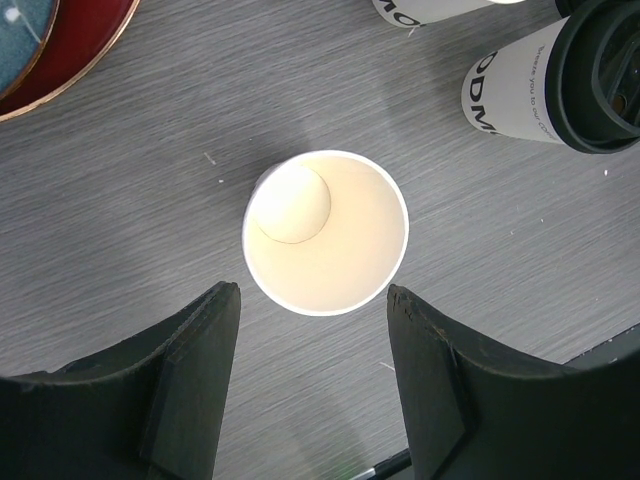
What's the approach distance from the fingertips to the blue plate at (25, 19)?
approx. 0.152 m
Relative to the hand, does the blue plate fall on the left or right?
left
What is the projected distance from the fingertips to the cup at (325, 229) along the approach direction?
approx. 0.121 m
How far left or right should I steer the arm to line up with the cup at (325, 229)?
right by 0.008 m
